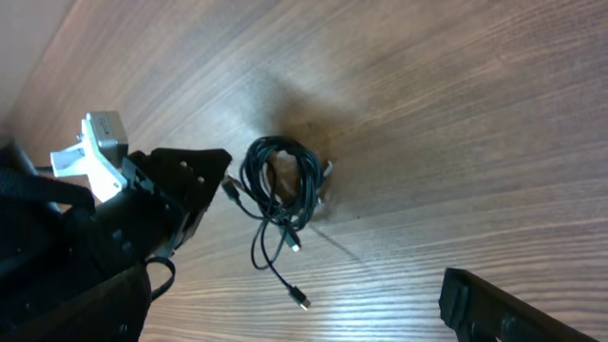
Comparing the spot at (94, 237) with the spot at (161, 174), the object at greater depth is the spot at (161, 174).
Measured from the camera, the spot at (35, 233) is 17.4cm away.
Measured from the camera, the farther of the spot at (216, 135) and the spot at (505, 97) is the spot at (216, 135).
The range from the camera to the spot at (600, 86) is 20.3cm.
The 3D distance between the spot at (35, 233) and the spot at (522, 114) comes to 33.0cm.
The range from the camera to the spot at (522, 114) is 22.7cm.
